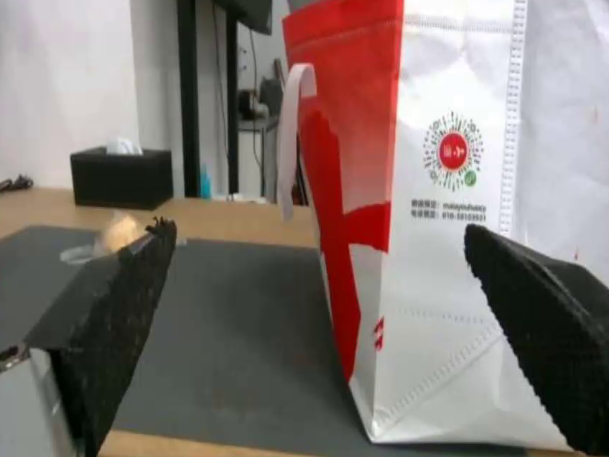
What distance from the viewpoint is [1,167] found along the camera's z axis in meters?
0.952

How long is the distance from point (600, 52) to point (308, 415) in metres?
0.327

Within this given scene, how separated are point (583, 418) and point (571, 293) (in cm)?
2.1

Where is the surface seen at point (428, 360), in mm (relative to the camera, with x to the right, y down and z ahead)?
(108, 86, 305)

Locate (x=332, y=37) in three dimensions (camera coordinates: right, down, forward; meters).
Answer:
(0.024, -0.123, 0.300)

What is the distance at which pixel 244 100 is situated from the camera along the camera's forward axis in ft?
7.080

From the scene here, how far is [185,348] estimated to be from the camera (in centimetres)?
41.4

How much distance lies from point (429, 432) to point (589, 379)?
264mm

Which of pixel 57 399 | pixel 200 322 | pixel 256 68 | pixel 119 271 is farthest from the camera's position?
pixel 256 68

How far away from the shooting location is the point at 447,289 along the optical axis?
11.49 inches

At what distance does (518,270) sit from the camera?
0.324 ft

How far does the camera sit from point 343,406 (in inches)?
14.07

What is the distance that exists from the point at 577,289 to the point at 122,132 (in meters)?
1.016

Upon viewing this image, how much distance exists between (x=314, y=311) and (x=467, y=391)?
225 mm

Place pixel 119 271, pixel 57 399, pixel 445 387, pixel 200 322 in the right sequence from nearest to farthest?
pixel 57 399 → pixel 119 271 → pixel 445 387 → pixel 200 322

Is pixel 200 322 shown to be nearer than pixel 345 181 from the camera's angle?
No

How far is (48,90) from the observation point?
2.950 ft

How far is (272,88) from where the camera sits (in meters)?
2.634

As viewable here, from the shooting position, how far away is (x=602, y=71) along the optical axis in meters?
0.260

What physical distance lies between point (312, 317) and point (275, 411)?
0.149 meters

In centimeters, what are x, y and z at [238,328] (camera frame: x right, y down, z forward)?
(-8.6, 9.8, 45.2)

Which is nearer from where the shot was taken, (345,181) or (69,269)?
(345,181)

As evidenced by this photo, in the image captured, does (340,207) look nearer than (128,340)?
No
